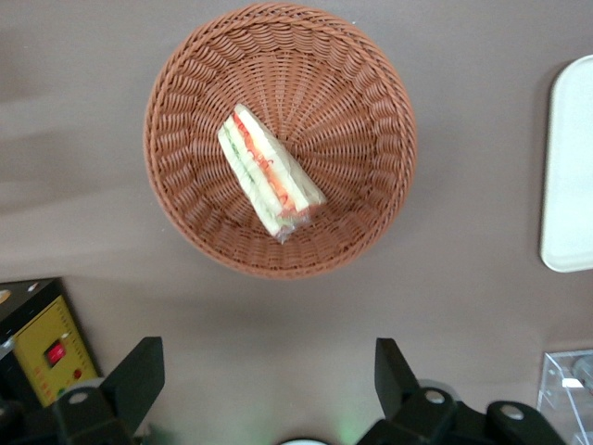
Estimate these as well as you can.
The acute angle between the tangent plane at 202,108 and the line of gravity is 82°.
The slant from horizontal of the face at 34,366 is 90°.
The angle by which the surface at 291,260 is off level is 55°.
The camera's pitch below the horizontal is 68°.
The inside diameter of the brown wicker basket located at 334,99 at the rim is 11 inches.
